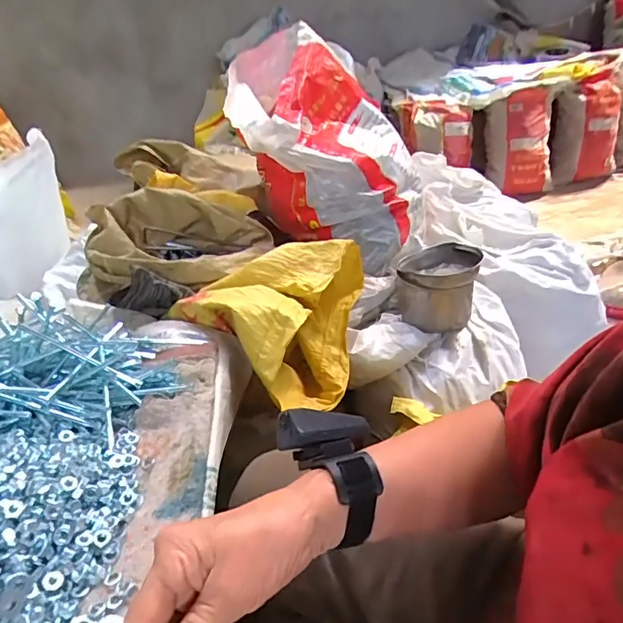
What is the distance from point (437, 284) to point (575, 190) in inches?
80.55

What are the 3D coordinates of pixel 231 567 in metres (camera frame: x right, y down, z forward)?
(-0.045, 0.145, 0.271)

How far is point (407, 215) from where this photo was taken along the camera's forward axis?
0.950 m

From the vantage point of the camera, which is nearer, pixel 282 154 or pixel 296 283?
pixel 296 283

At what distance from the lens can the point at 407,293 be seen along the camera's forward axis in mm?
896

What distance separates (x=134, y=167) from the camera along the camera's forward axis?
1056 mm

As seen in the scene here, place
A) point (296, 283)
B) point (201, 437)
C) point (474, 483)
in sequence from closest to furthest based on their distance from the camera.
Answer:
point (474, 483) → point (201, 437) → point (296, 283)

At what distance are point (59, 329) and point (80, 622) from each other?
12.62 inches

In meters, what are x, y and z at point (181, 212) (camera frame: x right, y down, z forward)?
(-0.229, -0.176, 0.847)

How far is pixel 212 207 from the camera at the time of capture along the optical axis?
0.839m

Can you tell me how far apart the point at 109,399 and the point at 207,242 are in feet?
1.229

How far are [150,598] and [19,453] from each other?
0.262 m

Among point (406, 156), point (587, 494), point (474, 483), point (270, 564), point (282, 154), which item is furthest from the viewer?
point (406, 156)

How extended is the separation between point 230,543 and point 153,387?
0.305 metres

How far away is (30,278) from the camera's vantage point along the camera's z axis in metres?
1.196

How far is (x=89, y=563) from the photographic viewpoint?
1.280ft

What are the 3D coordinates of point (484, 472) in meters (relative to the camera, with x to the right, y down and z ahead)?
(0.127, 0.117, 0.351)

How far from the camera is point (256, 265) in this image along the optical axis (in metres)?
0.715

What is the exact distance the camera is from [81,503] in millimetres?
422

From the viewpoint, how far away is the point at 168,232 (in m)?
0.839

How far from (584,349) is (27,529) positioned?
45.1cm

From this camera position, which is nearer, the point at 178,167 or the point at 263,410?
the point at 263,410

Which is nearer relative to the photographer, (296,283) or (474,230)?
(296,283)
